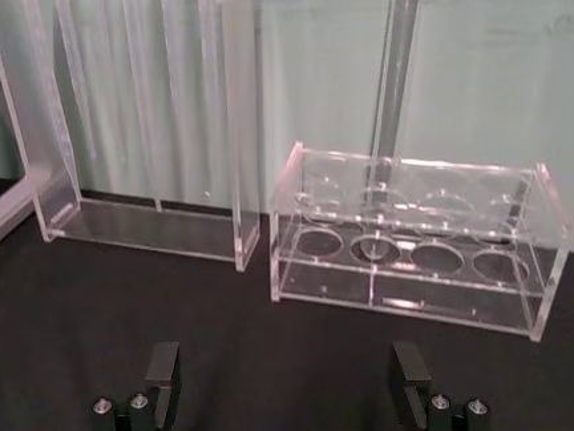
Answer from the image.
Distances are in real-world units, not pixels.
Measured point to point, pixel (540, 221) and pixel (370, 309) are 11 cm apart.
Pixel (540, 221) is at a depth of 32 cm.
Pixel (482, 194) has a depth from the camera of 35 cm.
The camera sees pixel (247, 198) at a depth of 36 cm.
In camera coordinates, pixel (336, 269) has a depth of 34 cm.
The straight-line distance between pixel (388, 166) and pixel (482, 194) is 6 cm.
